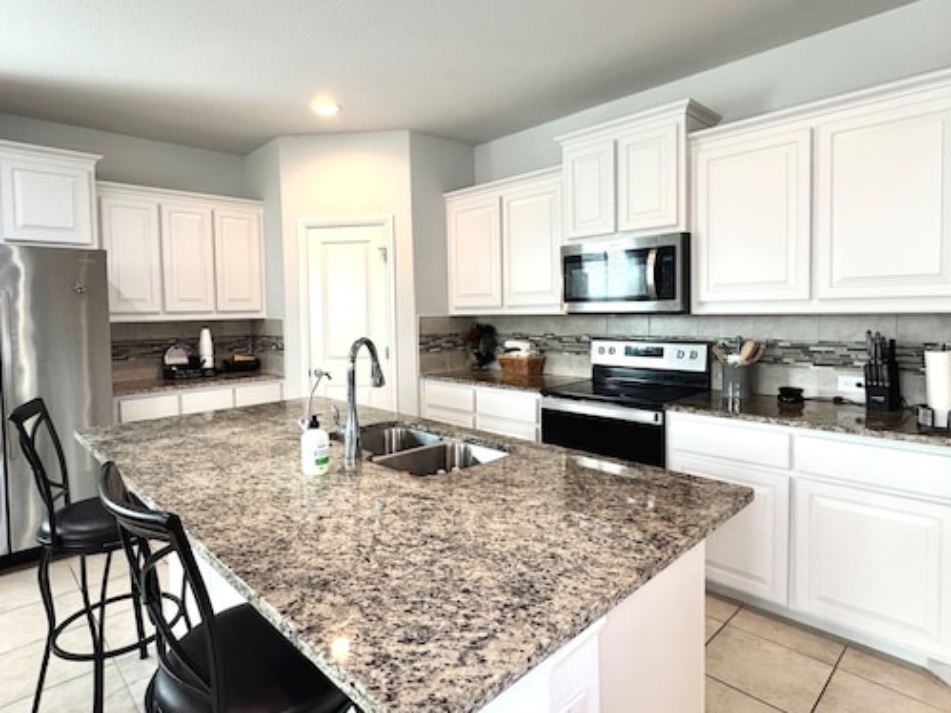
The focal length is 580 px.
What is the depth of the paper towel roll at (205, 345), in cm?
434.4
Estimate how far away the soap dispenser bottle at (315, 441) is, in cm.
171.3
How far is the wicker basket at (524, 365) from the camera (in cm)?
403.9
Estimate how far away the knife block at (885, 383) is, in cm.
247.9
